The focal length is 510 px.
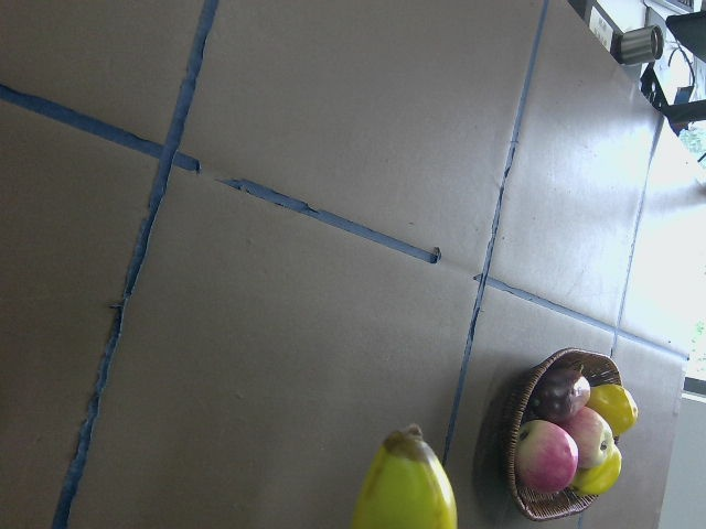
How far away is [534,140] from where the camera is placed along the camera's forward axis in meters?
0.662

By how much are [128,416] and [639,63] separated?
3.082 feet

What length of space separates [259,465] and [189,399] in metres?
0.092

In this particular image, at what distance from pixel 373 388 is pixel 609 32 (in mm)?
730

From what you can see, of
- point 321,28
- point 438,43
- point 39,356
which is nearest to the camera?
point 39,356

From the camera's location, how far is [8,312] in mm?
309

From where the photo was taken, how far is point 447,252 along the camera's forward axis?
1.865 feet

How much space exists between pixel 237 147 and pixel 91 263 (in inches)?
5.40

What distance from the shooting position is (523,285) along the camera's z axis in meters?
0.672

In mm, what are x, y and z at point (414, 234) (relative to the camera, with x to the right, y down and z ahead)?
(63, -34, 531)

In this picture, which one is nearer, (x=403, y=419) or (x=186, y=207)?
(x=186, y=207)

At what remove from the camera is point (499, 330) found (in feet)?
2.107

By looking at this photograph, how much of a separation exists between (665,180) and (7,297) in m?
1.045

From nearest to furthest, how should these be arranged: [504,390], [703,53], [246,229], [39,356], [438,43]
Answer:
1. [39,356]
2. [246,229]
3. [438,43]
4. [504,390]
5. [703,53]

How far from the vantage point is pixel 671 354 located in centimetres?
105.0

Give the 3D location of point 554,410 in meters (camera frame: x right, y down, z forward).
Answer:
(0.251, 0.179, 0.642)

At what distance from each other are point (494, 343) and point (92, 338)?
0.462m

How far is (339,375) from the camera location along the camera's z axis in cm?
48.1

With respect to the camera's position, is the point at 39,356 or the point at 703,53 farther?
the point at 703,53

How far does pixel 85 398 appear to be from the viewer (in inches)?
13.39

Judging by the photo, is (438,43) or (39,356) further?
(438,43)

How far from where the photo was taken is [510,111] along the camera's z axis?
0.623 m

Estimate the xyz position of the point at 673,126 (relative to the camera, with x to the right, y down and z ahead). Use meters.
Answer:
(0.651, -0.288, 1.040)
